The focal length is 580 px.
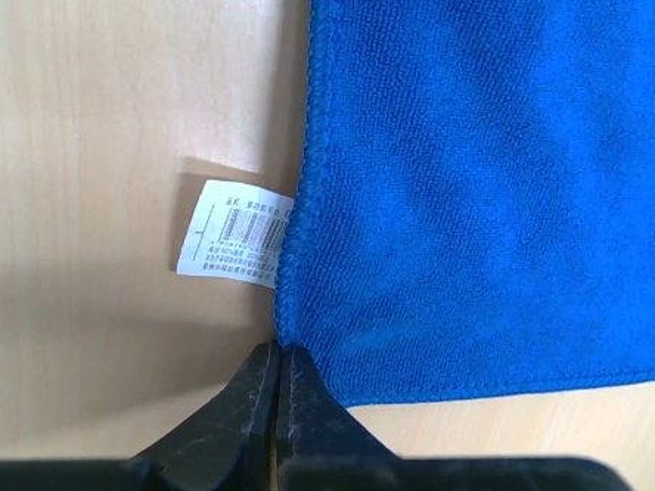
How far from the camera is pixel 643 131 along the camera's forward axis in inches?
6.09

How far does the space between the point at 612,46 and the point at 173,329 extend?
12.1 centimetres

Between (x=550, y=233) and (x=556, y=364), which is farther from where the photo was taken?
(x=556, y=364)

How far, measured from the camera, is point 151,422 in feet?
0.419

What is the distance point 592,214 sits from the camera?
0.158 m

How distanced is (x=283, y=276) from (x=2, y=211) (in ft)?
0.189

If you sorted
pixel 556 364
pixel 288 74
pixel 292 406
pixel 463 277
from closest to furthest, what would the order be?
pixel 292 406
pixel 288 74
pixel 463 277
pixel 556 364

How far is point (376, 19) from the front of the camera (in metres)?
0.119

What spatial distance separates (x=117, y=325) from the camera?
0.124m

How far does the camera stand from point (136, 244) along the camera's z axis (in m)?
0.119

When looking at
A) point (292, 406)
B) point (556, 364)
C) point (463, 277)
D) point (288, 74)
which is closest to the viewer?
point (292, 406)

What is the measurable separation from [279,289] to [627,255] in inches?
4.17

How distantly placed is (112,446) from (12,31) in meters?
0.074

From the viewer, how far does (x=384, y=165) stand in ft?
0.424

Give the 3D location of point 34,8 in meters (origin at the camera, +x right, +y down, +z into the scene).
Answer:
(-0.049, -0.039, 0.097)

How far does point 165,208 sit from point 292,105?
1.31 inches

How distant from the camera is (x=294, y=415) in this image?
0.090m

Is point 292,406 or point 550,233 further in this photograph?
point 550,233

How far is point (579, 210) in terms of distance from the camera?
0.155 meters

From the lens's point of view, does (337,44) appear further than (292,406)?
Yes

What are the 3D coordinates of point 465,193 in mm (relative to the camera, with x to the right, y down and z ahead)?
(32, -12, 138)

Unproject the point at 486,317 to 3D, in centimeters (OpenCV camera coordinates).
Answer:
(4.3, 2.0, 15.6)

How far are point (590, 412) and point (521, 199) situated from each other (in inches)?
4.24
